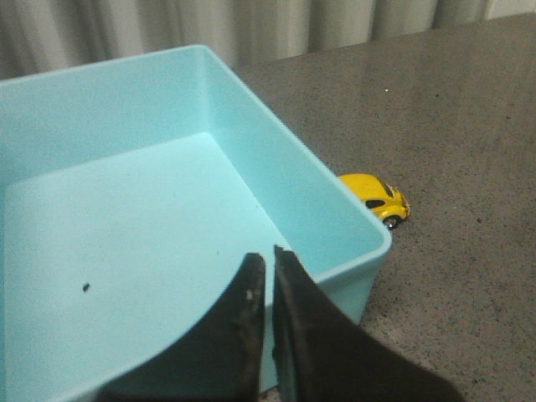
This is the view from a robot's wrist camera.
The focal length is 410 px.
1. Is the right half of the image free of the car at (375, 198)?
No
2. Moving the box at (126, 218) away from the photo's centre by pulling: which side is the puller on, left or right?
Left
